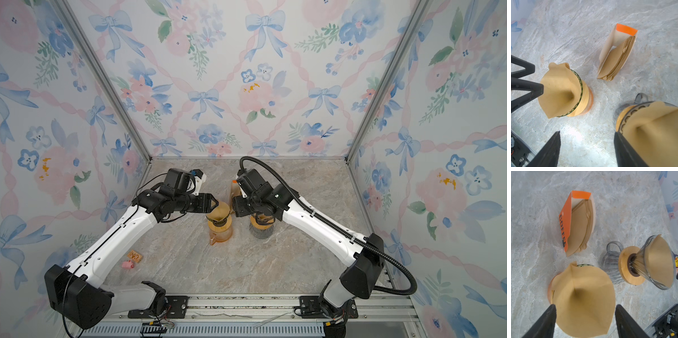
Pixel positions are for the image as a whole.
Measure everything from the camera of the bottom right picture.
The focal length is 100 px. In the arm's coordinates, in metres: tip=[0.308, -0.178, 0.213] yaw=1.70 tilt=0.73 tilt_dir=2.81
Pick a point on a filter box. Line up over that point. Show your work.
Filter box: pixel (566, 217)
Going straight down, the gripper lands at: (569, 293)
Offset right in the picture ≈ 0.000 m
Offset up in the picture ≈ 0.162 m
Picture right, in the arm's axes = (cos(yaw), sin(yaw)) = (cos(1.70), sin(1.70)) = (-0.129, 0.992)
Picture up, in the arm's axes = (-sin(yaw), cos(yaw)) = (-0.992, -0.129)
Move = offset right * picture right + offset up * picture up = 0.000 * (-0.129, 0.992) + 0.162 * (-0.992, -0.129) = (-0.161, -0.021) m
Goal = tip + move = (0.308, -0.178) + (-0.161, -0.021) = (0.147, -0.199) m
Length of the move = sqrt((-0.161)^2 + (-0.021)^2) = 0.162 m
Lined up before the move (within 0.02 m)? 0.162 >= 0.02, so no
